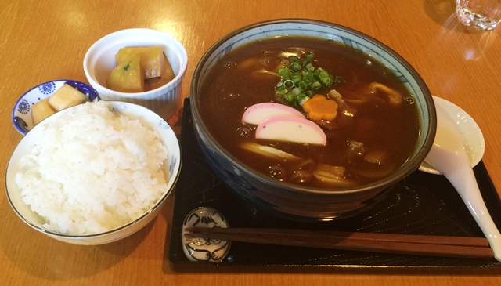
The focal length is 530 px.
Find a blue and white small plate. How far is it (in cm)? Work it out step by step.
Position in the image: (41, 94)
Opposite edges: (12, 115), (84, 83)
Apparent size = √((84 − 12)² + (115 − 83)²) = 79 px
Actual size ≈ 6.8 cm
Distance from the camera = focal length × actual size ÷ apparent size = 530 × 6.8 ÷ 79 = 45.6 cm
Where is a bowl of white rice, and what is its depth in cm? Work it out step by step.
Position in the image: (93, 171)
Opposite edges: (9, 198), (178, 145)
Apparent size = √((178 − 9)² + (198 − 145)²) = 177 px
Actual size ≈ 12.9 cm
Distance from the camera = focal length × actual size ÷ apparent size = 530 × 12.9 ÷ 177 = 38.6 cm
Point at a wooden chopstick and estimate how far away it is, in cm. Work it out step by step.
Position in the image: (353, 241)
Opposite edges: (186, 232), (491, 251)
Apparent size = √((491 − 186)² + (251 − 232)²) = 306 px
Actual size ≈ 21.7 cm
Distance from the camera = focal length × actual size ÷ apparent size = 530 × 21.7 ÷ 306 = 37.6 cm
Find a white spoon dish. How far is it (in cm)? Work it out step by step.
Position in the image: (464, 134)
Opposite edges: (455, 104), (472, 167)
Apparent size = √((472 − 455)² + (167 − 104)²) = 65 px
Actual size ≈ 5.5 cm
Distance from the camera = focal length × actual size ÷ apparent size = 530 × 5.5 ÷ 65 = 44.8 cm
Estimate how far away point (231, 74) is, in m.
0.413
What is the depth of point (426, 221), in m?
0.394
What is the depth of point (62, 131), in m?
0.401
